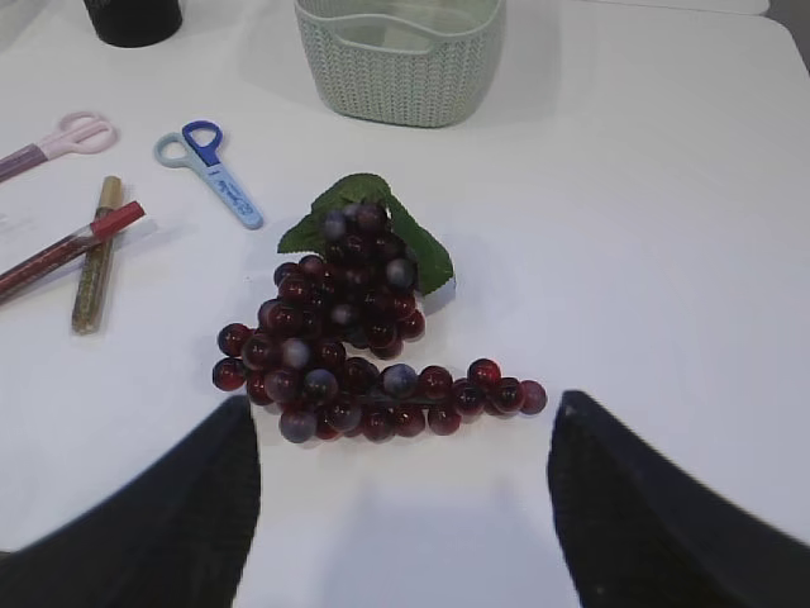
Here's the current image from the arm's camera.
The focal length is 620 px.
<question>Should the TCP slide left or right to align with the blue scissors located at (x=200, y=158)? Return JSON.</question>
<answer>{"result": "left"}</answer>
<question>What forward distance along the tool axis separates the fingertips from the basket located at (x=398, y=62) in cm? Return JSON.</question>
<answer>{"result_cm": 37.6}</answer>
<question>Determine the vertical component, in the gripper camera image, of the basket located at (x=398, y=62)'s offset from the gripper's pointing line. Report lengths in cm. Return JSON. Positive means up.</question>
<answer>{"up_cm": 3.0}</answer>
